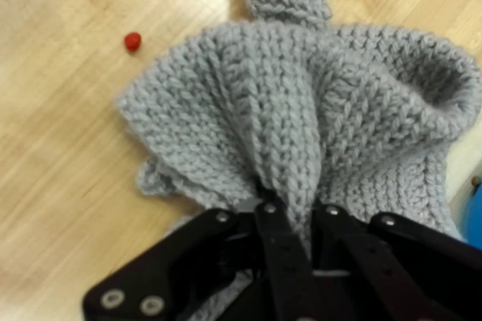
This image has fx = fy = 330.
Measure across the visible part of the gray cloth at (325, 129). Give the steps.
Real size: about 14.9 cm
Opposite edges: (144, 72), (445, 167)
Size in pixels = sqrt((445 - 144)^2 + (167 - 72)^2) = 316 px
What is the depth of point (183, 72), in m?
0.133
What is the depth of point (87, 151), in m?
0.148
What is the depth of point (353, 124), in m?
0.139
